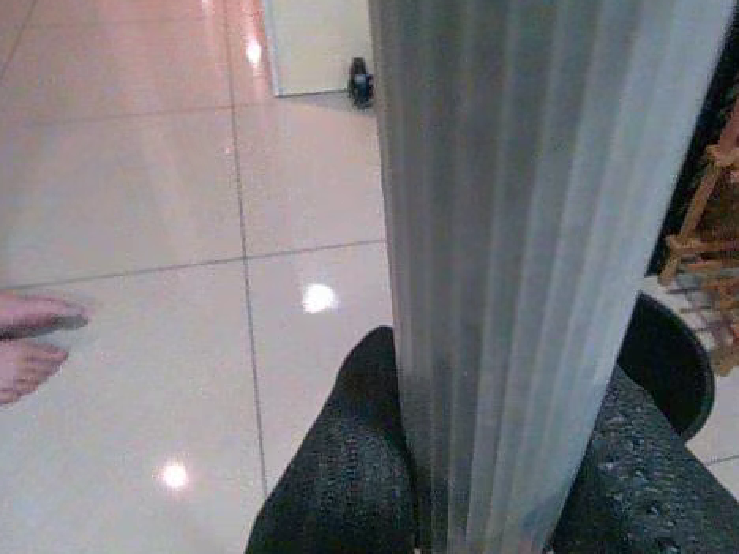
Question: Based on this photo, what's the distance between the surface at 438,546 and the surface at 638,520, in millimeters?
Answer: 28 mm

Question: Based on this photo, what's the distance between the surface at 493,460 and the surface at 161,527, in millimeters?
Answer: 882 mm

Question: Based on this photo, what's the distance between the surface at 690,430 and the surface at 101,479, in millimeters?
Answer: 752 mm

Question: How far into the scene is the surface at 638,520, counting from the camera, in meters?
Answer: 0.057 m

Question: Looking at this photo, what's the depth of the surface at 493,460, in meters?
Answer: 0.061 m

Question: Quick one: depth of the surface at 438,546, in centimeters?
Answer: 7.7 cm

